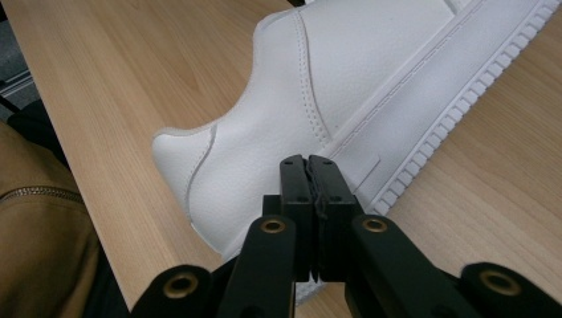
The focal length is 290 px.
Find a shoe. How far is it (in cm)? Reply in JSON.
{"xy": [375, 69], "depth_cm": 12.0}
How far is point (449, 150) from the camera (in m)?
0.201
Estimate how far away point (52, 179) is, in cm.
25.7
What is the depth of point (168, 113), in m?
0.245
